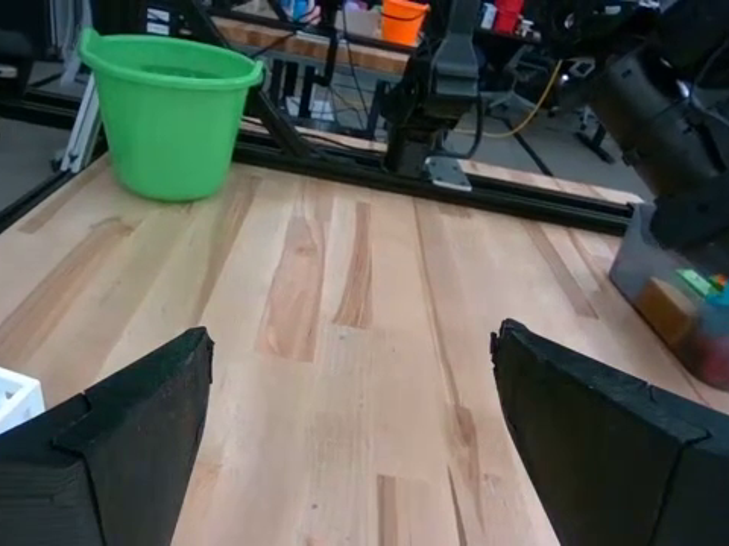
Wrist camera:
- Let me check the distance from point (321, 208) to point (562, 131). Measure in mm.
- 4441 millimetres
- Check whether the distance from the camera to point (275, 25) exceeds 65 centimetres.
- yes
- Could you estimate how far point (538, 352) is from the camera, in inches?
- 3.7 inches
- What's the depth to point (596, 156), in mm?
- 3983 millimetres
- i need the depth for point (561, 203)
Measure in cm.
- 68.9 centimetres
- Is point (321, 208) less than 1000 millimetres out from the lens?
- yes
